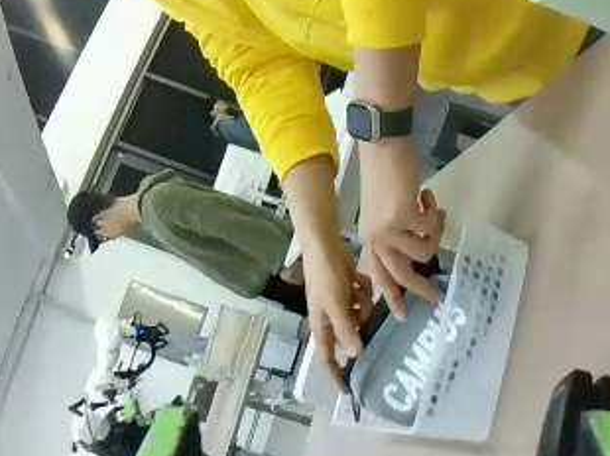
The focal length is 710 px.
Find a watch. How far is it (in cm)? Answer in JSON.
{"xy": [368, 122], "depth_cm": 66.6}
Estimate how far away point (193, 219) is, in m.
2.480
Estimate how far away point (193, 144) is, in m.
6.378
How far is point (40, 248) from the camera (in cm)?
553.2
